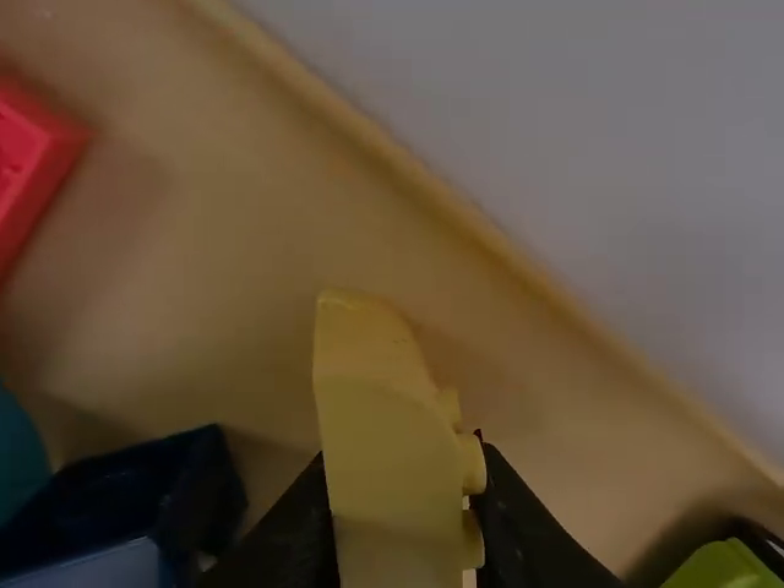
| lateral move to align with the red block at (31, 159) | Left by 0.05 m |
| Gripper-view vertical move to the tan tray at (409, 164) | Up |
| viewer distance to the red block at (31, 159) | 0.07 m |
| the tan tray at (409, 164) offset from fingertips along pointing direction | 0.01 m |
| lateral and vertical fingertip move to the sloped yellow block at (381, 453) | Left by 0.00 m, up by 0.02 m |
